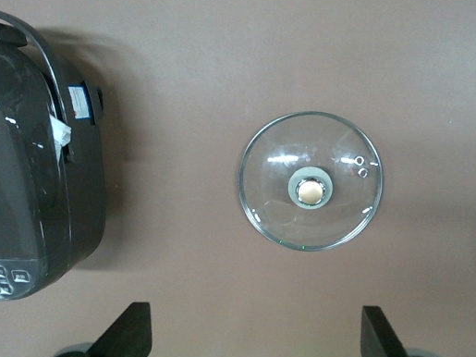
[request] Check whether the lid located at (311, 180) lies right of the TCP. Answer in JSON.
[reply] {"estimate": true}
[request] In camera terms, does the TCP go up or down to point at the lid located at (311, 180)? Answer in JSON.
[reply] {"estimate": "up"}
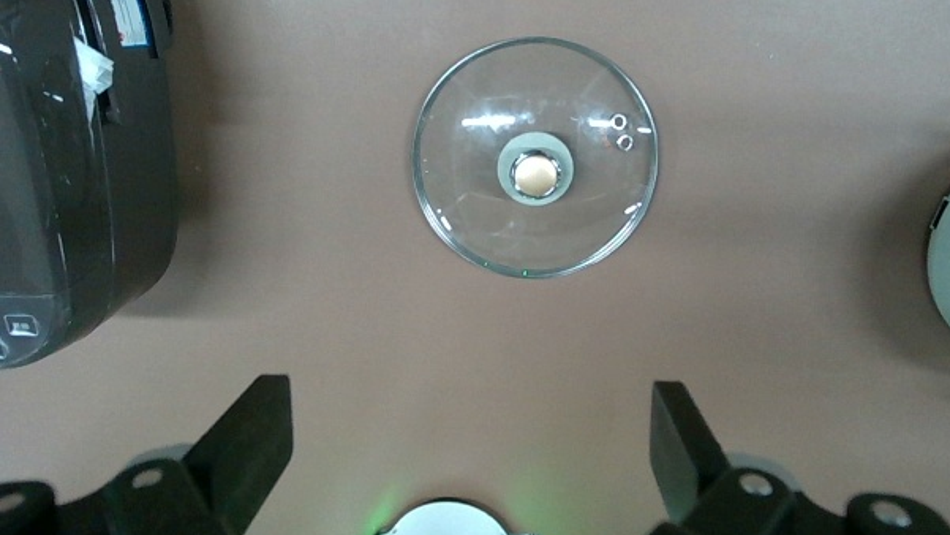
[request] Check whether the lid located at (535, 152) lies right of the TCP. Answer in JSON.
[reply] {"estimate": true}
[request] In camera terms, does the TCP go up or down to point at the lid located at (535, 152)? Answer in JSON.
[reply] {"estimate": "up"}
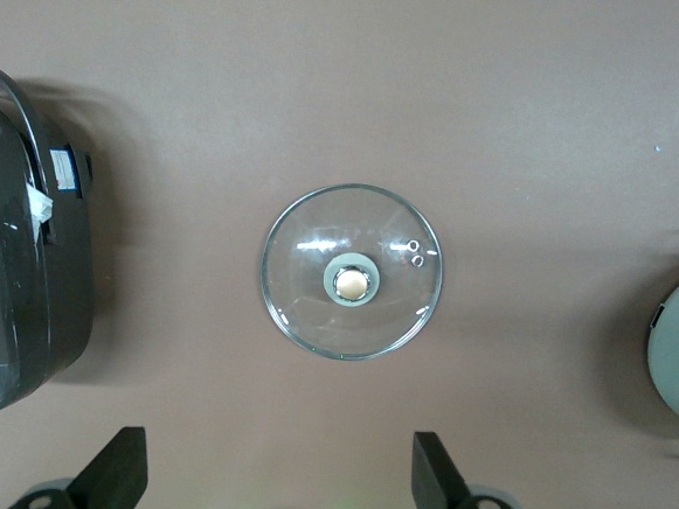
[request] Check whether the lid located at (353, 262) lies right of the TCP. Answer in JSON.
[reply] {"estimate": true}
[request] In camera terms, does the TCP go up or down to point at the lid located at (353, 262)? Answer in JSON.
[reply] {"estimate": "up"}
